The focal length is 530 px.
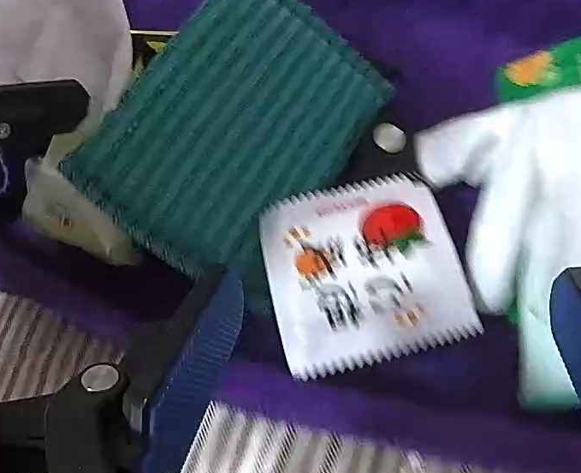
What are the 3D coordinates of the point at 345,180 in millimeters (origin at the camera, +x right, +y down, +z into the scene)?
(22, -23, 212)

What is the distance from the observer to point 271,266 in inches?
7.06

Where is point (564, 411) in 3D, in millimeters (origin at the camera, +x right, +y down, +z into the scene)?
(87, 63, 154)

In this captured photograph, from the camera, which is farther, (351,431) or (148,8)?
(148,8)

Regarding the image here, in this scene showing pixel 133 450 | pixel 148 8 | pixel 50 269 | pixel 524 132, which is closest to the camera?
pixel 133 450

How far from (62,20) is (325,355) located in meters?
0.16

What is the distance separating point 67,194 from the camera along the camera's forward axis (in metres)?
0.19

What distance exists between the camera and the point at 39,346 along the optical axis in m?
0.22

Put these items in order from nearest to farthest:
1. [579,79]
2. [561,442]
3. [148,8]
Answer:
1. [561,442]
2. [579,79]
3. [148,8]

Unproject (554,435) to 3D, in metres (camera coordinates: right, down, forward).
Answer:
(0.074, 0.063, 0.134)

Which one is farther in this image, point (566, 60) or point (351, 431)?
point (566, 60)

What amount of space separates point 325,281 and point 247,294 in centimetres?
3.7

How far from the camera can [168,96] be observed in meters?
0.19

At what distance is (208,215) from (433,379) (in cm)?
9.9

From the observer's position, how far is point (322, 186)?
0.20 metres

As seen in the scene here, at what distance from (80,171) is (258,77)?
0.08 m

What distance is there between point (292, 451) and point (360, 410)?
0.05 metres

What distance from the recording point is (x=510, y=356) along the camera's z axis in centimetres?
17.4

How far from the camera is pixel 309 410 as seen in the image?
15.3cm

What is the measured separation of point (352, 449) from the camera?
0.18 metres

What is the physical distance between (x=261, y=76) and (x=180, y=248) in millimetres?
73

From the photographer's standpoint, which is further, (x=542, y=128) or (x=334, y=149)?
(x=334, y=149)

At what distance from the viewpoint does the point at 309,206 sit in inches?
7.41
